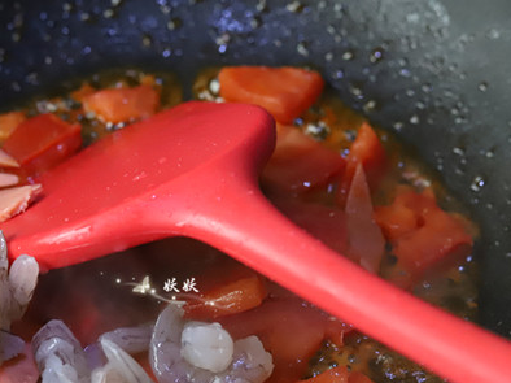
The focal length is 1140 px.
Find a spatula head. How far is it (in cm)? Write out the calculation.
Location: (144, 182)
Endpoints: (9, 247), (271, 120)
Size in pixels = sqrt((271 - 9)^2 + (247 - 120)^2) = 291 px
True size ≈ 8.8 cm
Distance from the camera = focal length * true size / size in pixels = 1140 * 8.8 / 291 = 34.5 cm
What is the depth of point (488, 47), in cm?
39.5
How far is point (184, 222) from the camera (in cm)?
33.2
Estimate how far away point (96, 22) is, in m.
0.438
